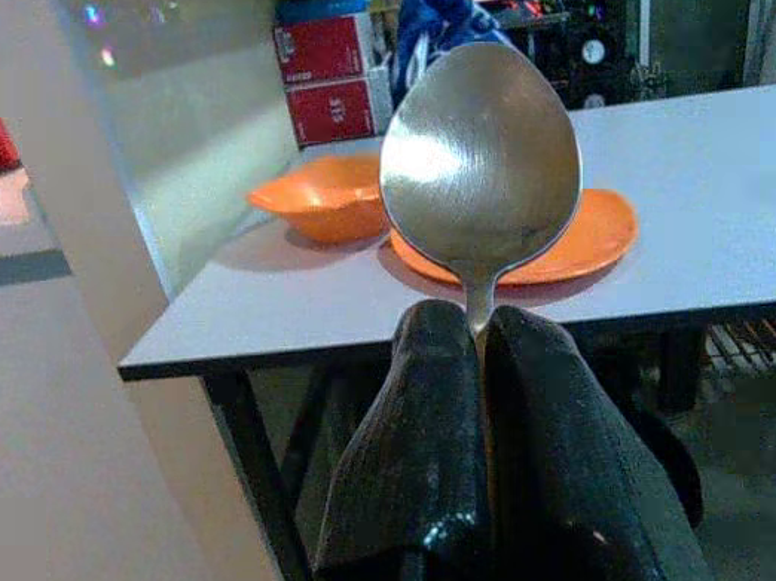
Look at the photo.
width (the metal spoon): 44 mm
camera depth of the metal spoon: 126 mm
